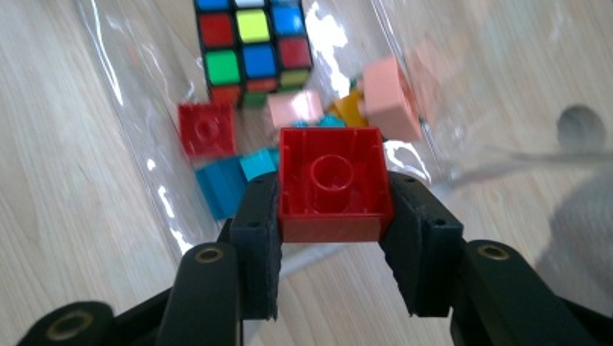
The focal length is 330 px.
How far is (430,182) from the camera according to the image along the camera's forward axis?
24.3 centimetres

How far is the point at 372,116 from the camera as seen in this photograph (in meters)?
0.178

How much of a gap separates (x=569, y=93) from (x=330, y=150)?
290 mm

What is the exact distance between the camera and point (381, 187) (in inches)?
3.33

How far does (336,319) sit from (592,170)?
9.65 inches

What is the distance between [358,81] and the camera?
20.8 centimetres

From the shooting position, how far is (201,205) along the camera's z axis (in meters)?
0.211

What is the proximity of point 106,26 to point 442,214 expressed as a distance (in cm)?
23.2

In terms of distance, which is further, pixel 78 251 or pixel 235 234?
pixel 78 251

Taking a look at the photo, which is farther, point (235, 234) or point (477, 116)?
point (477, 116)

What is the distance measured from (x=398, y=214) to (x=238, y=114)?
162 mm

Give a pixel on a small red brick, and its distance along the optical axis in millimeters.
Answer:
(205, 129), 195 millimeters

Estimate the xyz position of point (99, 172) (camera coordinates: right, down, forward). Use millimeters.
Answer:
(-127, 0, 201)

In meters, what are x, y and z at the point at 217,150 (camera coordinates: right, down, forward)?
(-0.052, -0.013, 0.195)

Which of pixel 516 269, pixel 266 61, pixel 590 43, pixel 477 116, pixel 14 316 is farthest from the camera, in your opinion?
pixel 590 43

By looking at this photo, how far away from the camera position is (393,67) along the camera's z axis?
0.177 m

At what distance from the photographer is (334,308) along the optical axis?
0.223 m

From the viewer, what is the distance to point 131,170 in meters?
0.205
